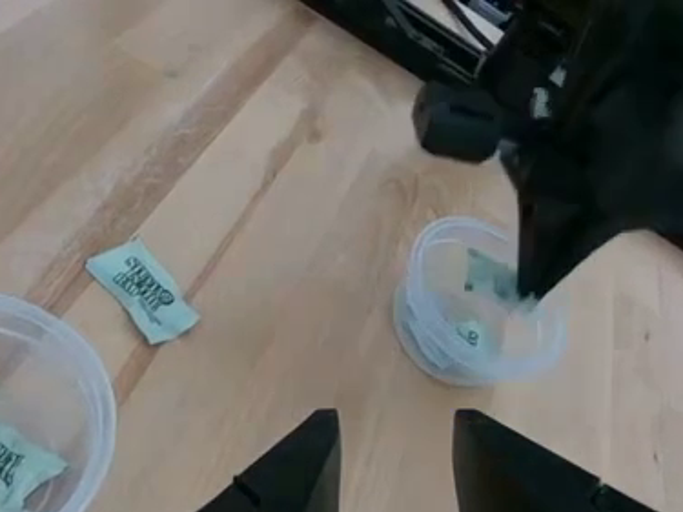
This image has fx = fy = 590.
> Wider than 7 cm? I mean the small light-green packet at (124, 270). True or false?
False.
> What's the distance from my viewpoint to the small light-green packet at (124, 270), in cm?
30.8 cm.
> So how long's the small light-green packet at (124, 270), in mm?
59 mm.
